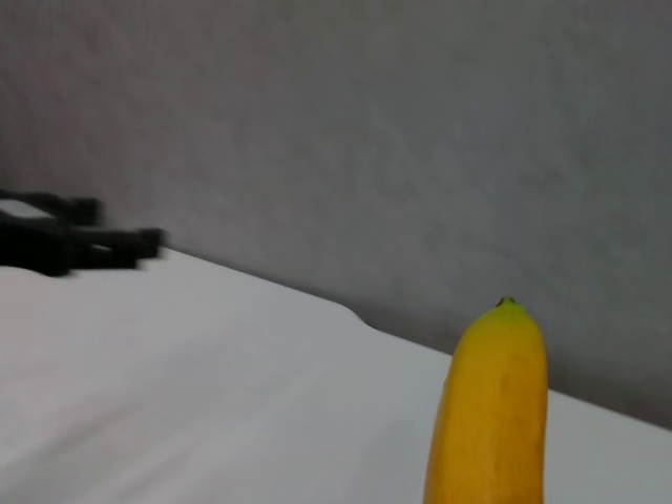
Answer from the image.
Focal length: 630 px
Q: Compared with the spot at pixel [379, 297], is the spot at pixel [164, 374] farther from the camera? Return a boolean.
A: false
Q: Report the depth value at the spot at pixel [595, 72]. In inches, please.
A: 18.8
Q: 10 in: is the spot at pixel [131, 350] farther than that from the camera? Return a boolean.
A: true
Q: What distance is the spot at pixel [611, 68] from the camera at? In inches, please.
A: 18.5
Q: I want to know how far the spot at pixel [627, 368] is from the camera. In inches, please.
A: 21.8
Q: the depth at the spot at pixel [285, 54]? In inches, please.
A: 23.9
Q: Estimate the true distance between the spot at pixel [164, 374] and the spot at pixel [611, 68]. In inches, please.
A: 17.4
